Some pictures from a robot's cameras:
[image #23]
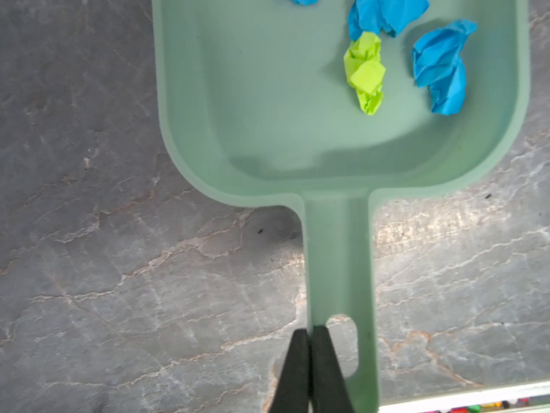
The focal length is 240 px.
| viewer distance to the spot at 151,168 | 15.4 cm |
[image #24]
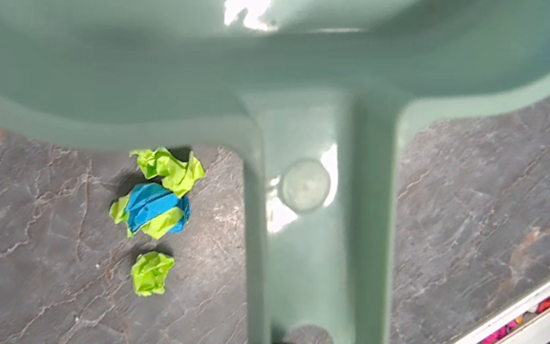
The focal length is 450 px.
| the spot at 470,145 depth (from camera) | 25.2 cm |
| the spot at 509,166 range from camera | 26.0 cm |
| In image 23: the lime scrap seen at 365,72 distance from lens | 10.9 cm |
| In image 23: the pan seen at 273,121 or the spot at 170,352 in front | the pan seen at 273,121 |
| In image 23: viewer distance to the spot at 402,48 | 11.0 cm |
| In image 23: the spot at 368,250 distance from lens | 8.8 cm |
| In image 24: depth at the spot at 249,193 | 7.8 cm |
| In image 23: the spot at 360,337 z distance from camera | 9.3 cm |
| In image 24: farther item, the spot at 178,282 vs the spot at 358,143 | the spot at 178,282 |
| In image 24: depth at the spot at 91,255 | 24.4 cm |
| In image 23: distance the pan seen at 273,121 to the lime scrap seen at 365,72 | 5.0 cm |
